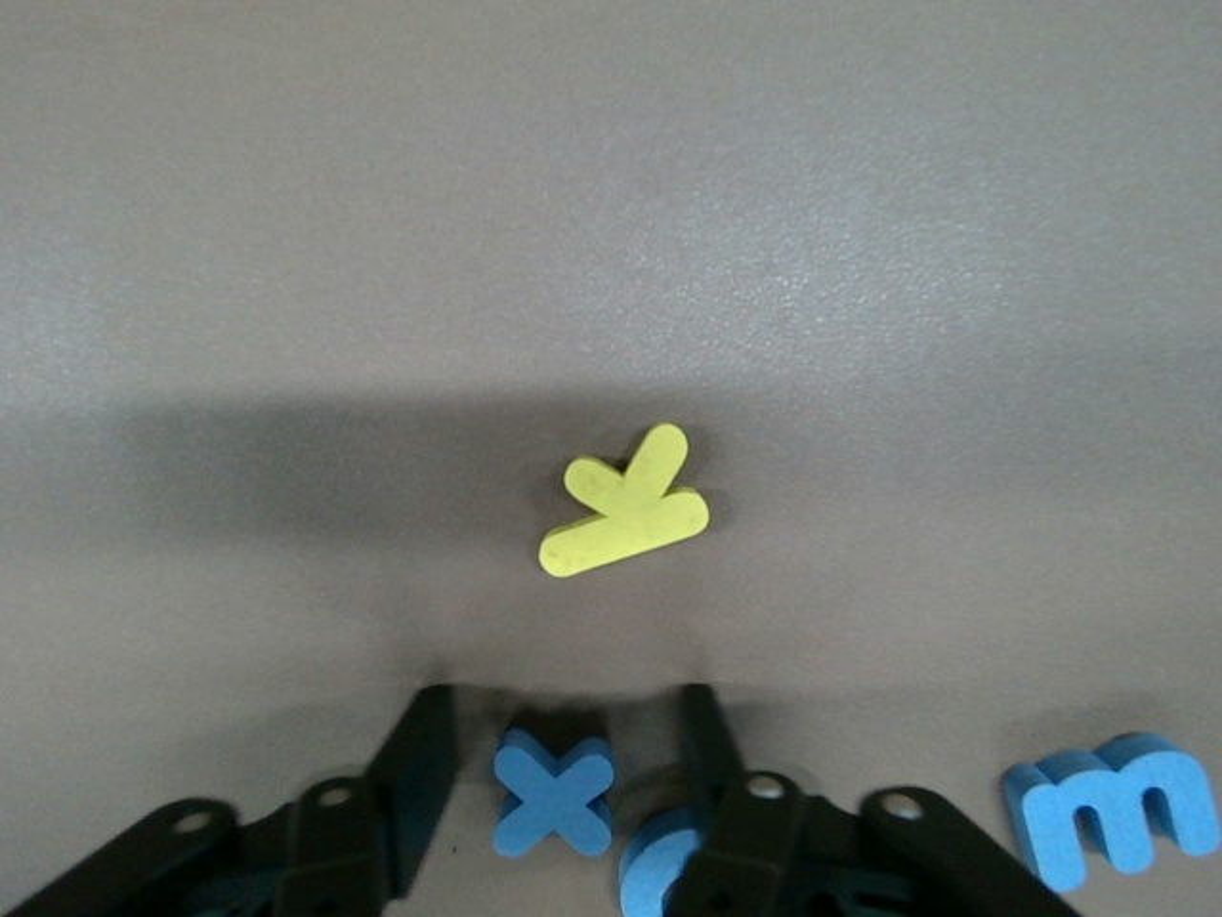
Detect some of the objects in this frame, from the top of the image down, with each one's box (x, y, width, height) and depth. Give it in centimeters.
yellow letter k: [538, 424, 170, 153]; 14.0 cm
blue letter x: [495, 730, 120, 126]; 14.7 cm
blue letter m: [1004, 734, 216, 158]; 14.6 cm

